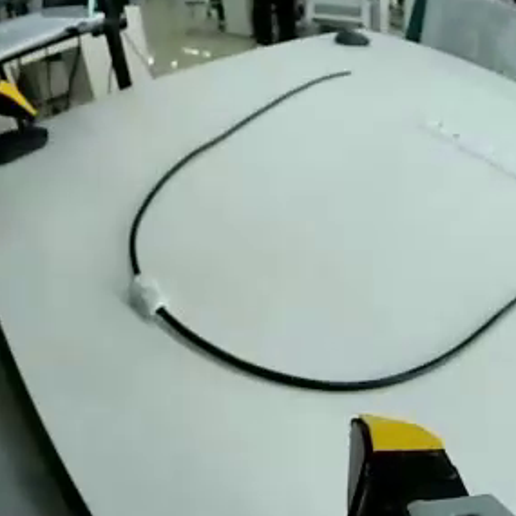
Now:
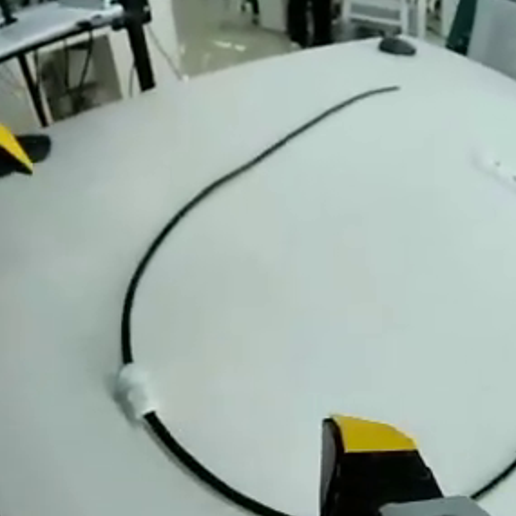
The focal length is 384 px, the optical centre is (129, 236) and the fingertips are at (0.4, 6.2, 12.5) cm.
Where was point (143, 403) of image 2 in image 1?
[155, 299]
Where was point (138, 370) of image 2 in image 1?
[148, 278]
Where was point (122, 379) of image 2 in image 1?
[135, 286]
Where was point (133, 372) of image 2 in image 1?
[143, 279]
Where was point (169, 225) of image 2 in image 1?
[158, 183]
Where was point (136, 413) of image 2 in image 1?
[150, 310]
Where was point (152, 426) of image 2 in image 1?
[165, 319]
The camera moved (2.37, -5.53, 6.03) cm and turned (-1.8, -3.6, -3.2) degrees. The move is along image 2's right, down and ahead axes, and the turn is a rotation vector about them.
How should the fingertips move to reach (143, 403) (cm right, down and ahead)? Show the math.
In image 1: (155, 299)
Lens distortion: too large to triangulate
Depth by eye ≈ 20.0 cm
Right of the camera ≈ 0.7 cm
Down from the camera ≈ 9.3 cm
Offset = (right, down, depth) − fingertips = (0.7, 9.3, 20.0) − (0.4, 6.2, 12.5) = (0.3, 3.1, 7.5) cm
If I closed now, would that point be between the fingertips? no
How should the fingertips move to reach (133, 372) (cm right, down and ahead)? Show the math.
In image 1: (143, 279)
Lens distortion: small
With the camera's turn undone = (143, 279) rotated by (1.8, 3.6, 3.2) degrees = (165, 268)
Parallax in y = 268 − 372 = -104 px
Pixels from centre = 268 − 236 = 32 px
Depth = (focal length × move down − pixels from centre × move ahead) / parallax = (384 × (-5.53) − 32 × 6.03) / (-104) = (-2123.52 − 192.96) / (-104) = -2316.48 / (-104) = 22.3 cm
Right of the camera ≈ 0.2 cm
Down from the camera ≈ 8.2 cm
Offset = (right, down, depth) − fingertips = (0.2, 8.2, 22.3) − (0.4, 6.2, 12.5) = (-0.2, 2.0, 9.8) cm
If I closed now, would that point be between the fingertips? no
